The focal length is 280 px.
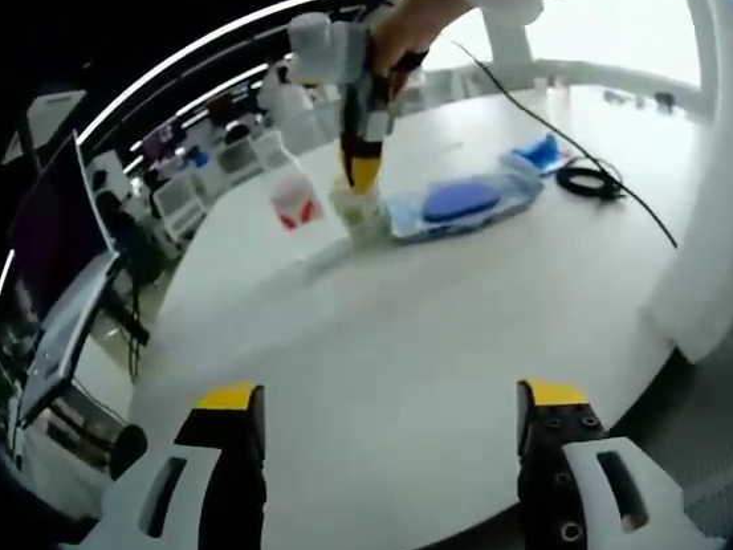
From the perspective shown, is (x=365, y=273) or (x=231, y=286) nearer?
(x=365, y=273)

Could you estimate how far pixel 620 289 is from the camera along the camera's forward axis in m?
0.182

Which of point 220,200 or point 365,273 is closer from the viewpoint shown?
point 365,273

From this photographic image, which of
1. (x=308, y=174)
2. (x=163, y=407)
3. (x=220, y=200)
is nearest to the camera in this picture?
(x=163, y=407)

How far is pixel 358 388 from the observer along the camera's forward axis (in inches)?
8.49

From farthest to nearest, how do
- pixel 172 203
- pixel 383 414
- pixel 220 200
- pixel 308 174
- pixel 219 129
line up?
pixel 219 129 > pixel 172 203 > pixel 220 200 > pixel 308 174 > pixel 383 414

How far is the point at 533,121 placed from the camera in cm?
60.7

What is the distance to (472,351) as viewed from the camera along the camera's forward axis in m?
0.207

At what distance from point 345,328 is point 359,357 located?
0.133ft

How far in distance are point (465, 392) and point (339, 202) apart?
0.252 metres

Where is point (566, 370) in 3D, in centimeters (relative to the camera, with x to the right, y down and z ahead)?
(14.6, 7.2, 16.1)

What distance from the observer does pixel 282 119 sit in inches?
93.42

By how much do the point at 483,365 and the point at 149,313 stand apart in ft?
10.542

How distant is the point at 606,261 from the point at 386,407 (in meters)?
0.256

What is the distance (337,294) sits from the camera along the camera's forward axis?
1.033ft

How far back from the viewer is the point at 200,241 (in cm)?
66.4

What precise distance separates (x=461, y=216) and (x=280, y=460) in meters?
0.336

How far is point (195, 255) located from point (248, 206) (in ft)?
0.704

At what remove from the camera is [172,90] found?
3404 mm

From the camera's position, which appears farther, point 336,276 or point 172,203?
point 172,203

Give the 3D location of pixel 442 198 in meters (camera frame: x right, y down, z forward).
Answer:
(0.106, -0.108, 0.378)

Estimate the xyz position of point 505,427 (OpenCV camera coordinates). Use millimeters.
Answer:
(91, 103, 152)

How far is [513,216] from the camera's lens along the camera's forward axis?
12.43 inches
